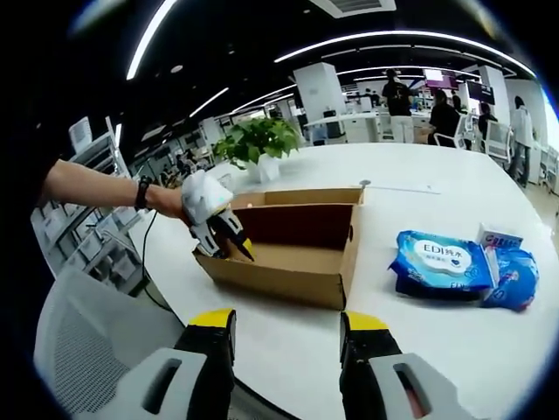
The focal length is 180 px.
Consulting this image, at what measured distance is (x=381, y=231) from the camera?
35.3 cm

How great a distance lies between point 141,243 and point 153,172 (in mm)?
5307

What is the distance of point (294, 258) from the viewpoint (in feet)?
1.19

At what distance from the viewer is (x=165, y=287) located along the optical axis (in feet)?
1.31

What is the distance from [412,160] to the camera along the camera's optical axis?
605 millimetres

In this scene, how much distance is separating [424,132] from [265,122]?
2643 millimetres

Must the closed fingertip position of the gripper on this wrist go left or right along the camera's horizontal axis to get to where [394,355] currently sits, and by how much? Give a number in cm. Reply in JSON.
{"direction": "right", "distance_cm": 3.2}

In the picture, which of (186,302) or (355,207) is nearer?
(355,207)

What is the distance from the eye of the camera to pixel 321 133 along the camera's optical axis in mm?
3777

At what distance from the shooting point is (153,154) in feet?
14.34

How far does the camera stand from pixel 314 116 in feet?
16.05

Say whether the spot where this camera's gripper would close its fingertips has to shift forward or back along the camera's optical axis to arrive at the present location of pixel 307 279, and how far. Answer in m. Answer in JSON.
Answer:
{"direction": "forward", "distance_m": 0.097}

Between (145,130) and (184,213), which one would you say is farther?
(145,130)

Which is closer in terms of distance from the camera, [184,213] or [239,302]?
[184,213]

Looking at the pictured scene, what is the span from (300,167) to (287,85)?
5.69 meters

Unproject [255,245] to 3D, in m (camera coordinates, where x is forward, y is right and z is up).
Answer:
(0.439, -0.076, -0.048)

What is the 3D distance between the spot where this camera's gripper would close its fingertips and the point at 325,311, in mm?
153

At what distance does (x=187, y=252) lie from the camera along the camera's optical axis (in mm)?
510

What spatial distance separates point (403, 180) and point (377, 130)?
2.99 m

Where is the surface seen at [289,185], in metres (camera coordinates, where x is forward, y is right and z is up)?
(0.705, 0.010, 0.157)

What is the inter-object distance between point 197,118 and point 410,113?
585.6 centimetres

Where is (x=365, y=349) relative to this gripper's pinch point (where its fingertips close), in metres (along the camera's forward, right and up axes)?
(-0.066, 0.022, 0.002)

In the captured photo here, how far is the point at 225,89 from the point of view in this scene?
13.276 ft

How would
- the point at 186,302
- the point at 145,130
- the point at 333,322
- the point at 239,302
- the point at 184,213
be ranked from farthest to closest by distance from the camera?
the point at 145,130 > the point at 186,302 > the point at 239,302 > the point at 184,213 > the point at 333,322

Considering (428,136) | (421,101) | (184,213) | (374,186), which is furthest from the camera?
(421,101)

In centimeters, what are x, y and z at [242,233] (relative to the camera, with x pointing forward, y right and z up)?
(35.8, -8.8, -1.5)

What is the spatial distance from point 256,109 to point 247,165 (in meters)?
5.66
